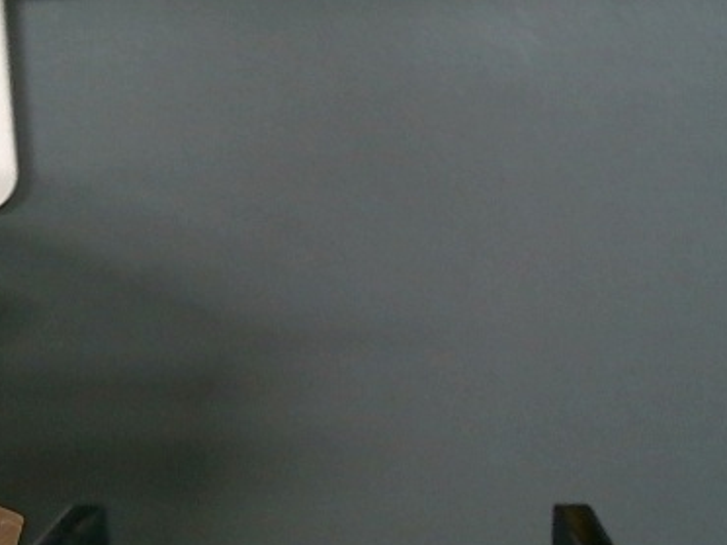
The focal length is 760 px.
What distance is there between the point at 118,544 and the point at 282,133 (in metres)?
0.388

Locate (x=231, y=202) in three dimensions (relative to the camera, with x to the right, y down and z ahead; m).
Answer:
(-0.107, -0.057, 0.612)

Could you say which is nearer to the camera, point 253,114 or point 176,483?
point 253,114

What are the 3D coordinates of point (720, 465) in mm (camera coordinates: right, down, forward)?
(305, 166, 640)

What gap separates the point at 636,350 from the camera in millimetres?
624

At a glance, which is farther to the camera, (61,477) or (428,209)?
(61,477)

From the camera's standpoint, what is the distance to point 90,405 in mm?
646

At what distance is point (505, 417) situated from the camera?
2.090ft

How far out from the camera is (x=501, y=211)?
60.7cm

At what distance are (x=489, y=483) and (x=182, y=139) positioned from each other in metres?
0.386

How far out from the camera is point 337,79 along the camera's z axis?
0.592 meters

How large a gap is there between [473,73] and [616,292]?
21.3cm

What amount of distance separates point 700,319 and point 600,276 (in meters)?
0.092

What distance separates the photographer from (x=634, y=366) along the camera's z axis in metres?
0.627

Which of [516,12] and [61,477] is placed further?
[61,477]

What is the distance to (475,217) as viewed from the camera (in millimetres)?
609

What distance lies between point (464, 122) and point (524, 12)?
96mm

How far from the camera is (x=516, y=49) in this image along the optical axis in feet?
1.919

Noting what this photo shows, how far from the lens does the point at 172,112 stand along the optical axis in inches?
23.63

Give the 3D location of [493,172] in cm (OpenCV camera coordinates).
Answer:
(10.4, -8.0, 60.2)

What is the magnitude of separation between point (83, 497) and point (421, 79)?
1.507ft
